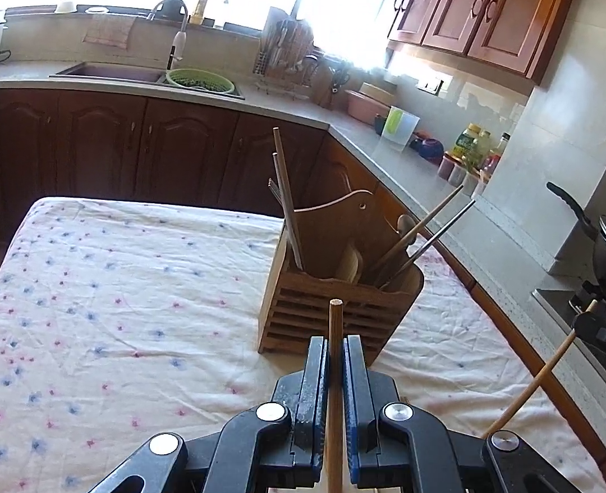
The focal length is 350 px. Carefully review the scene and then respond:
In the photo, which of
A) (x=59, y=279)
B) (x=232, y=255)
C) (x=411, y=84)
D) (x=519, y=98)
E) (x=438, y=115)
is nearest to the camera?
(x=59, y=279)

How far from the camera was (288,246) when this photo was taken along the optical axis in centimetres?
30.9

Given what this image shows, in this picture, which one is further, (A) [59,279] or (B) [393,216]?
(B) [393,216]

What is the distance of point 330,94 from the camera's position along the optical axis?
1630 millimetres

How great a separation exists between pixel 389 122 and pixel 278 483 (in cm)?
133.4

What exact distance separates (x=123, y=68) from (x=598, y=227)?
1877 millimetres

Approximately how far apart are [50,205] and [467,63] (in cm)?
142.0

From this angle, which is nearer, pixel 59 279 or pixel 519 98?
pixel 59 279

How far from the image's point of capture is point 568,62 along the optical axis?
2.216 feet

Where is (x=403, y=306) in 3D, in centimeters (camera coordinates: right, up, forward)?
(10.5, -6.3, 34.9)

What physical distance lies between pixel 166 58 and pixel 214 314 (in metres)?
1.541

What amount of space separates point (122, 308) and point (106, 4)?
185.7 cm

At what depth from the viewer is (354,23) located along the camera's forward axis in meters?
1.729

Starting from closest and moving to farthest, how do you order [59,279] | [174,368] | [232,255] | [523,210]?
[174,368] < [59,279] < [232,255] < [523,210]

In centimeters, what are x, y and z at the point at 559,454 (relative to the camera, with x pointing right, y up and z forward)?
(35.6, -29.4, 32.2)

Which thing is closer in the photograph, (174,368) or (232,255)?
(174,368)

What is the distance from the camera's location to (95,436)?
0.223 metres

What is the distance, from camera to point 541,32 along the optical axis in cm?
70.3

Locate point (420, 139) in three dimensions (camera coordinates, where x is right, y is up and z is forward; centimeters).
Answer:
(53.4, 49.8, 148.2)

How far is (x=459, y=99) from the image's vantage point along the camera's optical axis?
4.527 ft

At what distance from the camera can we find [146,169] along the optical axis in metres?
1.228

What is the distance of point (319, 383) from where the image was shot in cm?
9.4

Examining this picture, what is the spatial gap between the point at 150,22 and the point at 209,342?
1.637m
